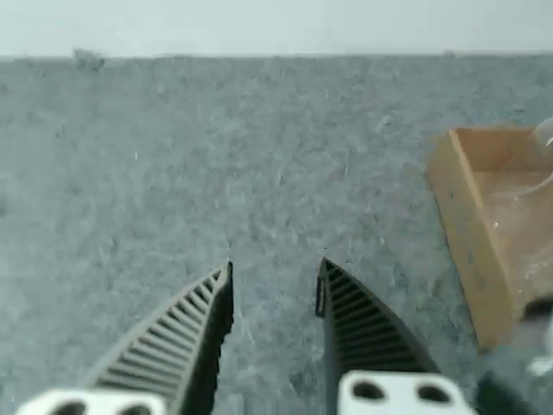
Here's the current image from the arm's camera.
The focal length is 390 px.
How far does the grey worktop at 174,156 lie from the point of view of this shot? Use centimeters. 29.8 cm
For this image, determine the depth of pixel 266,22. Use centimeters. 37.0 cm
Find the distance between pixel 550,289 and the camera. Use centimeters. 24.3 cm
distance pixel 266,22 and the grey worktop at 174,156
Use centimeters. 16.9 cm
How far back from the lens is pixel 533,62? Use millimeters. 360 mm
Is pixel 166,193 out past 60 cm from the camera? no
